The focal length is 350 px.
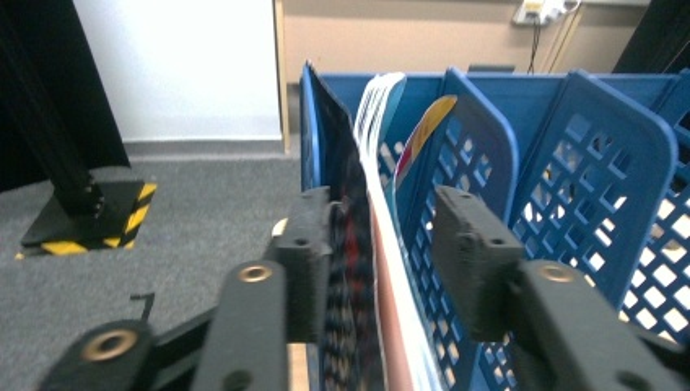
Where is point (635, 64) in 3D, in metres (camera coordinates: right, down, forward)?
(1.102, -0.499, 1.333)

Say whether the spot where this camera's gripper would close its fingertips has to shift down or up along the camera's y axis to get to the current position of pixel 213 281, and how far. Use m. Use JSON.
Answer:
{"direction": "down", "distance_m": 0.260}

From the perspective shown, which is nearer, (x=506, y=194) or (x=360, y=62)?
(x=506, y=194)

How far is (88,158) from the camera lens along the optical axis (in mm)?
1215

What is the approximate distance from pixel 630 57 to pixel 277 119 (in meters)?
1.41

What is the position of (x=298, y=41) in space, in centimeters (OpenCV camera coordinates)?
(-18.2, -59.3, 135.9)

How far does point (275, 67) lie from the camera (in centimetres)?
137.5

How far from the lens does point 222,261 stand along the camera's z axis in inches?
45.62

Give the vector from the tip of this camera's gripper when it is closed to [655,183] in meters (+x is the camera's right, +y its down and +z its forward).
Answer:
(0.141, -0.013, 0.057)

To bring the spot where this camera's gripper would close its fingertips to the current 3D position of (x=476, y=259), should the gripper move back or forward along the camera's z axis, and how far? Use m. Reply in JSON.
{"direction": "back", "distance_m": 0.037}

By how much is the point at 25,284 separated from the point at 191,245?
1.551ft

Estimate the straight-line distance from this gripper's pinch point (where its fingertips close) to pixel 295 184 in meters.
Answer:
1.37

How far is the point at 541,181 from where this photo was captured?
0.25 metres

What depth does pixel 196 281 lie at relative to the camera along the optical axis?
1098 millimetres

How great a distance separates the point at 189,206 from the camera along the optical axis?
4.397 feet

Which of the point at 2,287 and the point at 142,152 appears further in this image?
the point at 142,152

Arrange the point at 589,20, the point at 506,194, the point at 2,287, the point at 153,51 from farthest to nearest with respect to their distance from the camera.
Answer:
the point at 589,20
the point at 153,51
the point at 2,287
the point at 506,194

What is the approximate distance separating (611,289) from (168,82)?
151.4cm

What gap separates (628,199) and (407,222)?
136 mm

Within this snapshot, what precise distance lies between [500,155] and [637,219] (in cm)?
9.0

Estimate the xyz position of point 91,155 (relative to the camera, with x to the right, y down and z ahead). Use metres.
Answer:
(-0.870, -0.137, 1.202)

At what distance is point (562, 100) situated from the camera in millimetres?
222

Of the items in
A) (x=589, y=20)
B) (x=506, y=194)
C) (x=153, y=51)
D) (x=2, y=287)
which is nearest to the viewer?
(x=506, y=194)

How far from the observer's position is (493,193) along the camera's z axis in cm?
16.3

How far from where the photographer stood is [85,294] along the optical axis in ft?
3.43

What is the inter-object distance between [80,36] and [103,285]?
2.345 ft

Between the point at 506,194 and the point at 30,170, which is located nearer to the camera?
the point at 506,194
